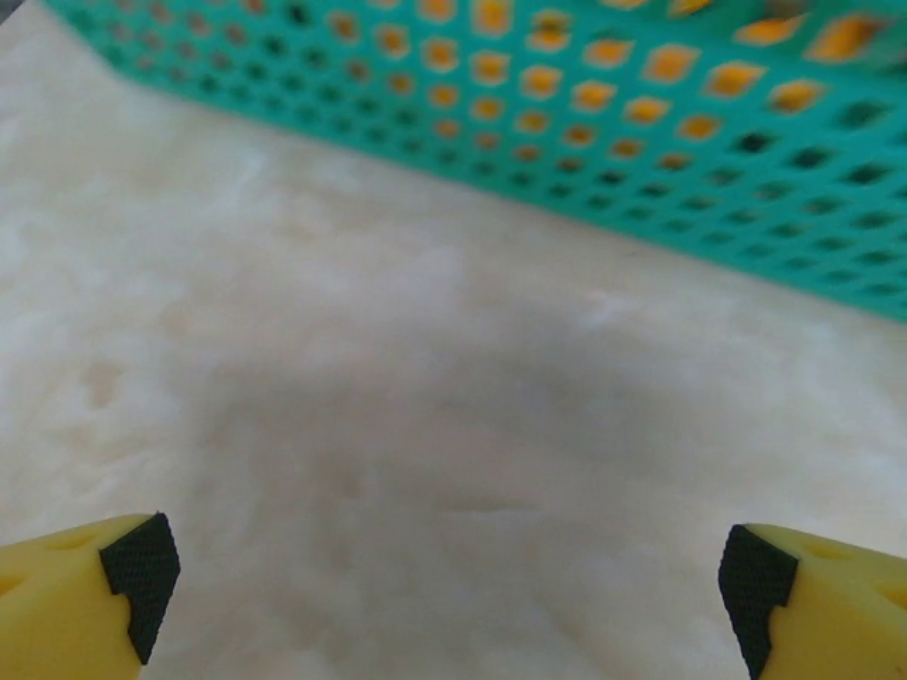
Q: Is the basket at (567,128) to the gripper's left or to its right?
(A) left
(B) right
A: B
Q: Along the gripper's pointing direction, would the basket at (567,128) lie beyond a 0.03 metres advance?
(A) Yes
(B) No
A: A
Q: What's the vertical misalignment between the gripper heading and the basket at (567,128), seen in the wrist cam?
(A) down 0.061 metres
(B) up 0.061 metres
A: B
